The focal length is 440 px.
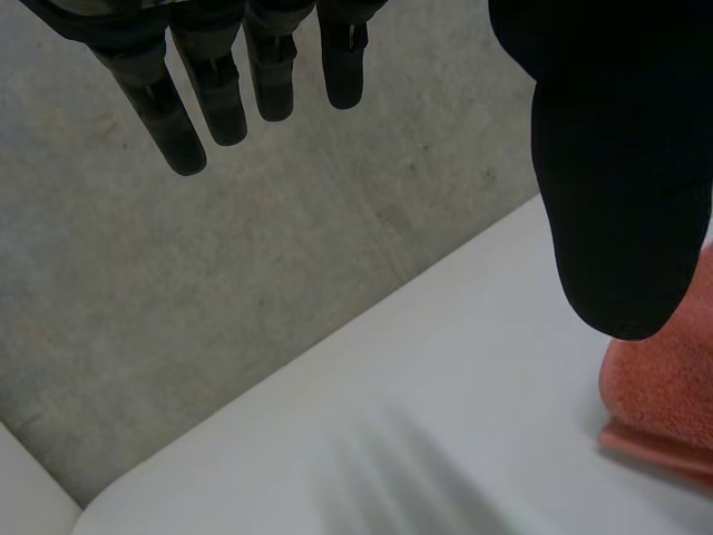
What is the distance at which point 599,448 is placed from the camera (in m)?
0.248

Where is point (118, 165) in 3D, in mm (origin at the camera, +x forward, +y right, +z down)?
(576, -317, -140)

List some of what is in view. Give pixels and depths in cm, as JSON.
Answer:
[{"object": "towel", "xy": [668, 390], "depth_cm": 20.5}]

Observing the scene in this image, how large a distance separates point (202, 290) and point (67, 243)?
7.09 inches

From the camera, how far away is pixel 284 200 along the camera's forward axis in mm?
641

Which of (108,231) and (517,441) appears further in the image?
(108,231)

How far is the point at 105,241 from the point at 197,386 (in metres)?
0.239

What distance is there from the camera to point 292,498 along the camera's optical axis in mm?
358

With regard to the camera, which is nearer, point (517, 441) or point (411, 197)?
point (517, 441)

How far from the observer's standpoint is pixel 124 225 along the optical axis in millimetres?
586

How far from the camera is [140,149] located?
58.2cm

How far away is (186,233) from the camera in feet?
1.997

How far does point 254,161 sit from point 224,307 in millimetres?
214

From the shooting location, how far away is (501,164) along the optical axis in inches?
28.79

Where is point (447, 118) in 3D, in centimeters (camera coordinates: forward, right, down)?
(69.6, 14.3, -24.3)

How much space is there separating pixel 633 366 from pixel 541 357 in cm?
12.7

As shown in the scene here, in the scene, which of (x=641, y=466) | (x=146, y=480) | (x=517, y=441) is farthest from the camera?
(x=146, y=480)

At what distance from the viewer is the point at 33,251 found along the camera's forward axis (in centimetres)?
56.1
